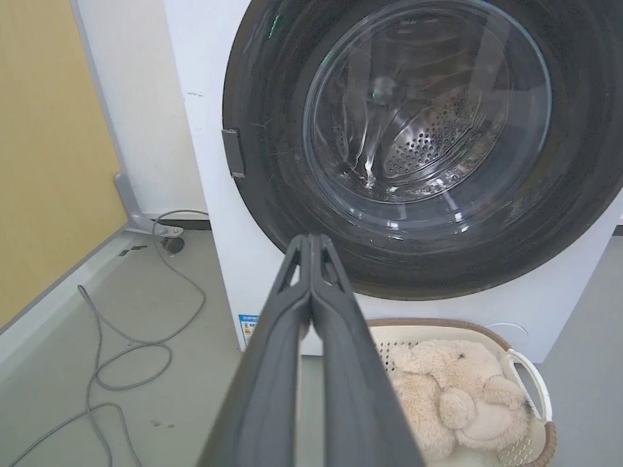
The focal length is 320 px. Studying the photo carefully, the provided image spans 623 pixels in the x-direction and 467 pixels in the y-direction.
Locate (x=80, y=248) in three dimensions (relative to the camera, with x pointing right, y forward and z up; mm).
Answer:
(-670, 925, -42)

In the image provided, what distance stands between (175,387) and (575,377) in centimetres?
81.2

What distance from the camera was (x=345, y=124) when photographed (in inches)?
17.43

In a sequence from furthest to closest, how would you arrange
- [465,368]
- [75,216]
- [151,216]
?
[151,216] → [75,216] → [465,368]

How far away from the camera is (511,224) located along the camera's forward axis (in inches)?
16.89

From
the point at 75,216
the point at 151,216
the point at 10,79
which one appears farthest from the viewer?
the point at 151,216

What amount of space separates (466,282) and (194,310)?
0.671 metres

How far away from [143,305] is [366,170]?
73.0 centimetres

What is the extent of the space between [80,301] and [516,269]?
1.067 m

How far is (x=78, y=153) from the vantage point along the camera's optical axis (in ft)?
2.905

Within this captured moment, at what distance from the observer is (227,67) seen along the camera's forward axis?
0.359 m

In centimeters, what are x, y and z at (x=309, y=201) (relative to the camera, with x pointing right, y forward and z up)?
(-0.3, 46.1, 4.6)

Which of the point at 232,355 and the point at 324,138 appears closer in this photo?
the point at 324,138

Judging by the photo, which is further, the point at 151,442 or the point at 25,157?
the point at 25,157

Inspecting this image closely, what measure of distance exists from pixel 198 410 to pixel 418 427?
16.11 inches

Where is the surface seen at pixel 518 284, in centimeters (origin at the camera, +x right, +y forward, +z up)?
(33.9, 51.0, -8.4)

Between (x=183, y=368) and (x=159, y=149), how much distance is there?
0.696 meters

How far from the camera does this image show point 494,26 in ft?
1.108

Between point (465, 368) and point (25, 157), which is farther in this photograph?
point (25, 157)

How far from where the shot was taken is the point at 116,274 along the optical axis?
101.0cm

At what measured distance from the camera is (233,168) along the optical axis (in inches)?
16.22

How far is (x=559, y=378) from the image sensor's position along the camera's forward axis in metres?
0.615

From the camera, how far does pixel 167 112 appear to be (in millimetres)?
965
